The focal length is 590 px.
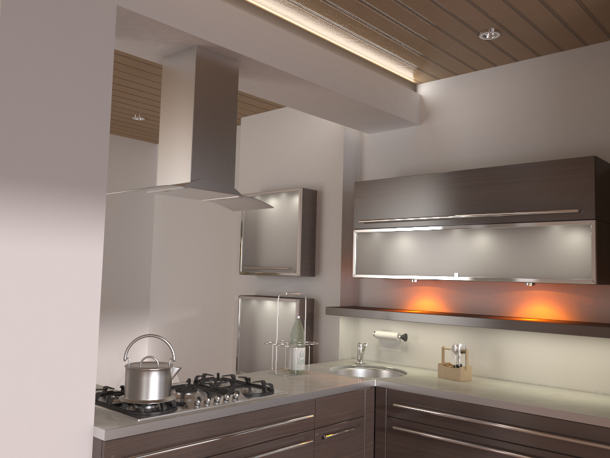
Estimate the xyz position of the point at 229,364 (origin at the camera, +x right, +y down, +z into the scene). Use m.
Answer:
(-0.62, 1.10, 4.80)

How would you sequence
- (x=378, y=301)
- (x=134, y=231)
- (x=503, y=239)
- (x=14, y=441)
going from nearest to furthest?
1. (x=14, y=441)
2. (x=503, y=239)
3. (x=378, y=301)
4. (x=134, y=231)

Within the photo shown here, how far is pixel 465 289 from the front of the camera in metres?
3.47

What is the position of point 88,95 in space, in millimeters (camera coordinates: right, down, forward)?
(-767, -473, 2075)

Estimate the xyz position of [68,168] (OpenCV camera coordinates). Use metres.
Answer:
(-0.81, -0.21, 2.01)

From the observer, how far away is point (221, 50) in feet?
8.51

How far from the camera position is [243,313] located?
14.0 ft

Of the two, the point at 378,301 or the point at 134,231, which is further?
the point at 134,231

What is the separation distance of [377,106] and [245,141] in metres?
1.52

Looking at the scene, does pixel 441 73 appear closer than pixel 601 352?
No

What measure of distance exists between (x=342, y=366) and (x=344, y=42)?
6.27ft

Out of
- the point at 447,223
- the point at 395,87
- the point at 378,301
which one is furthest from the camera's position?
the point at 378,301

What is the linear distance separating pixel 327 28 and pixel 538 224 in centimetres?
143

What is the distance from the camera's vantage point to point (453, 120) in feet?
11.8

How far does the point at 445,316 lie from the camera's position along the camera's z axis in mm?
3214

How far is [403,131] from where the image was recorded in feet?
12.6

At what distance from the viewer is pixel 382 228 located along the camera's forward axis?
3.52 metres

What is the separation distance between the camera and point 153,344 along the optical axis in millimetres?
5525

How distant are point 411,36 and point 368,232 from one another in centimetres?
117

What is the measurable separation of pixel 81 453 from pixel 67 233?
2.47 ft

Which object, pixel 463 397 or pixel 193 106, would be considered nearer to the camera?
pixel 193 106

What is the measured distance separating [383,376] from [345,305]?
1.81 feet

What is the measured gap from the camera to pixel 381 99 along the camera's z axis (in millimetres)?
3447
